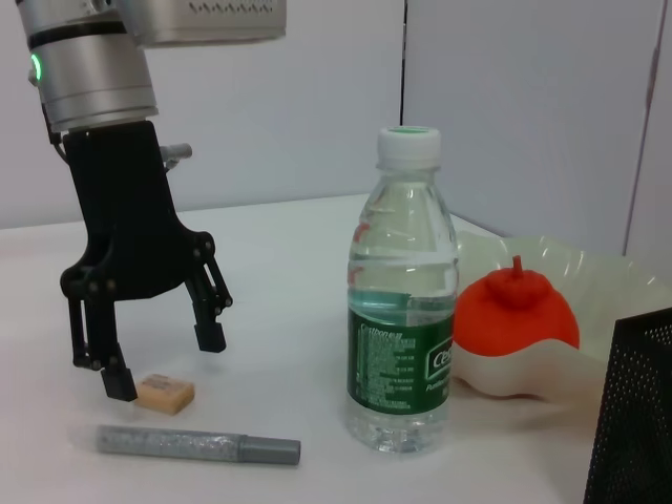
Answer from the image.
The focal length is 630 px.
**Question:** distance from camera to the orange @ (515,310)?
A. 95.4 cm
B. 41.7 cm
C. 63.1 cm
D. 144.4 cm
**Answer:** B

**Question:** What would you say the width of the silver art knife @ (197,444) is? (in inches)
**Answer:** 0.6 in

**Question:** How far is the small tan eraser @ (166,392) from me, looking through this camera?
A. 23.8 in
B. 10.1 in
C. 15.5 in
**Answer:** C

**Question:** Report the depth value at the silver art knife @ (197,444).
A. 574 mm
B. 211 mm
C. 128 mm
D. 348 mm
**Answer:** D

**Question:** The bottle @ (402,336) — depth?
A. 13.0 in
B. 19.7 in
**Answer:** A

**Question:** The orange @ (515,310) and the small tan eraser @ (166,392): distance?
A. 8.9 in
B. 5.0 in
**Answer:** A

